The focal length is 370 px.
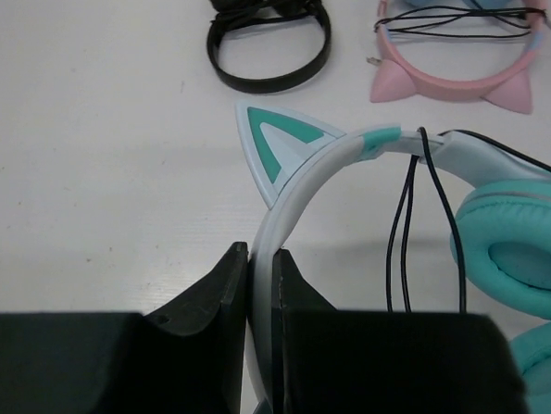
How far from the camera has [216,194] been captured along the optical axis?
1.291 ft

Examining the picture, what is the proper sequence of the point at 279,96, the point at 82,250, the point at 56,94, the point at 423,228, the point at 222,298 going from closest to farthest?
the point at 222,298, the point at 423,228, the point at 82,250, the point at 279,96, the point at 56,94

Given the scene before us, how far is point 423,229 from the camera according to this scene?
36.0 cm

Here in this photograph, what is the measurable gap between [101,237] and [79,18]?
1.064 feet

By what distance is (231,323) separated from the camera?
9.1cm

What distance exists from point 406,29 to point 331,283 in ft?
1.036

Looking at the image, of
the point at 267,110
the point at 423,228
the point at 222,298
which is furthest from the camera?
the point at 423,228

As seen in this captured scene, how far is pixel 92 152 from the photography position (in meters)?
0.426

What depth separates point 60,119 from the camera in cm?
44.6

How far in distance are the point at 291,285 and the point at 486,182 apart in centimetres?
14.6

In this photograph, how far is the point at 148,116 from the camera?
43.5 cm

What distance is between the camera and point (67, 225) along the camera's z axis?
15.68 inches

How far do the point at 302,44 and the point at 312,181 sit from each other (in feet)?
1.161

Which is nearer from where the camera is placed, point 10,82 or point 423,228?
point 423,228

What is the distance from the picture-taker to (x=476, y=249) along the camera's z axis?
0.194 meters

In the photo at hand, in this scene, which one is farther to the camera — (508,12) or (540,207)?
(508,12)

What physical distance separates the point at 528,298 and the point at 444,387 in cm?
20.2

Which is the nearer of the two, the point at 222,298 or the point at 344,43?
the point at 222,298

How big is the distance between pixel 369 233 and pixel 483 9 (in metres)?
0.301

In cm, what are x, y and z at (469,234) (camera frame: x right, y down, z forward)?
(10.3, 1.5, 19.2)

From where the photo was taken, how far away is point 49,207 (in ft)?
1.337

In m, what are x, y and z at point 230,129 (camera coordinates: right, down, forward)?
(-0.052, -0.089, 0.419)

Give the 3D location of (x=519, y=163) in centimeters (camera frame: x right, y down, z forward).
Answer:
(12.2, -2.2, 18.0)
